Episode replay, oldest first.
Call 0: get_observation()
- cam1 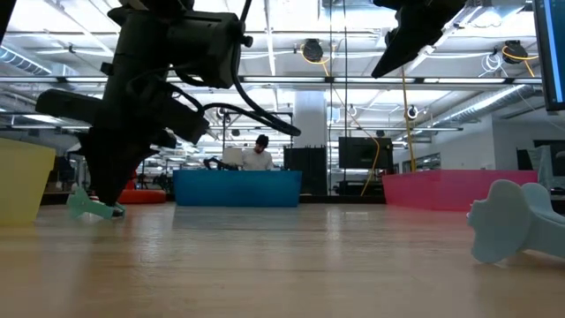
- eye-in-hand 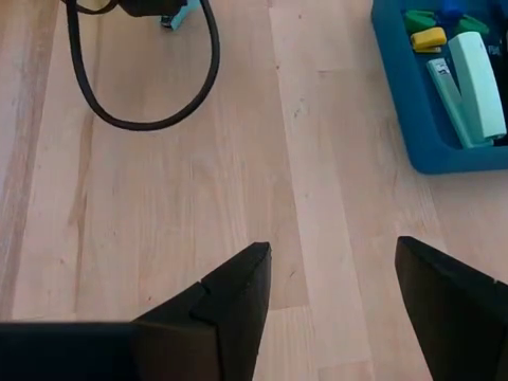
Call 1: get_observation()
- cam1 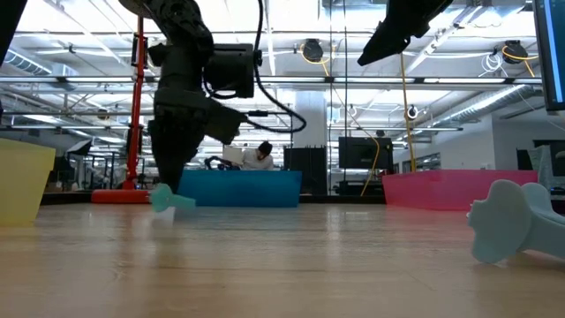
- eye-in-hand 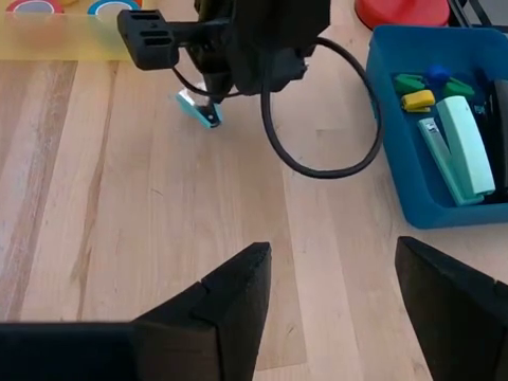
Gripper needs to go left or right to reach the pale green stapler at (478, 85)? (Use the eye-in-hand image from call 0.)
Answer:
right
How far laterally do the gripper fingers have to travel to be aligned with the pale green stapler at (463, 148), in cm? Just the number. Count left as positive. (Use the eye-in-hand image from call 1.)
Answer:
-16.5
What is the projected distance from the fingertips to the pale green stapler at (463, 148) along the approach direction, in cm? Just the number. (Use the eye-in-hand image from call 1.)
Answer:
26.5
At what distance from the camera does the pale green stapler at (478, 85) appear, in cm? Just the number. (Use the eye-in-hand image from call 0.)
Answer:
34.6
